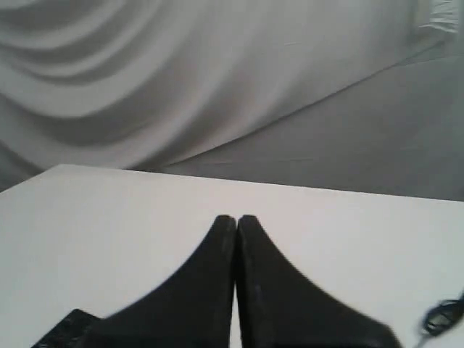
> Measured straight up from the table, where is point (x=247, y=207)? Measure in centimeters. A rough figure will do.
roughly 0 centimeters
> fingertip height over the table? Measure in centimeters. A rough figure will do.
roughly 26 centimeters
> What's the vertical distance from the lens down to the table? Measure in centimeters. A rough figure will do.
roughly 33 centimeters
